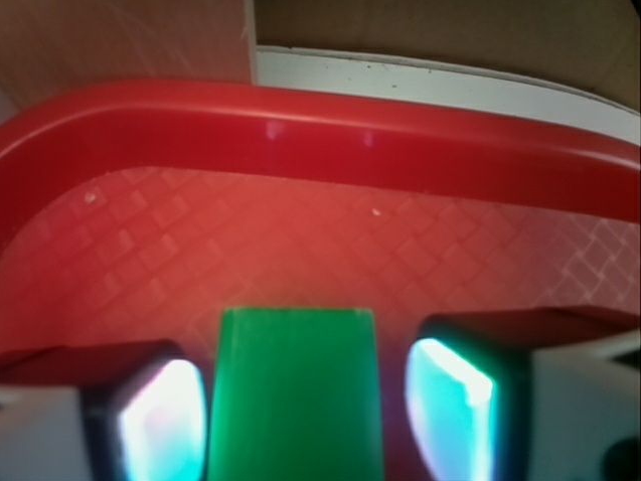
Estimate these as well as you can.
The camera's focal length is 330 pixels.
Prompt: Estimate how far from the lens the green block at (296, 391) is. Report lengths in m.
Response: 0.058

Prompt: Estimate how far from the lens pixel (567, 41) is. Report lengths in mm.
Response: 110

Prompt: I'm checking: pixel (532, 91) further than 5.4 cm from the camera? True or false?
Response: true

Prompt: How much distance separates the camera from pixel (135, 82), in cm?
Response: 7.9

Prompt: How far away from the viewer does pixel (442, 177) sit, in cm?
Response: 8.9

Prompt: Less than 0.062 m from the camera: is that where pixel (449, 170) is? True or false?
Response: false

